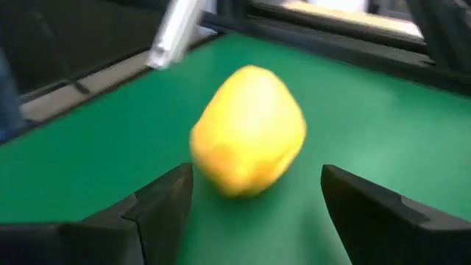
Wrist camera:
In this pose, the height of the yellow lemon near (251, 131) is 4.8 cm.
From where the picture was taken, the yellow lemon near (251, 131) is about 9.8 cm away.
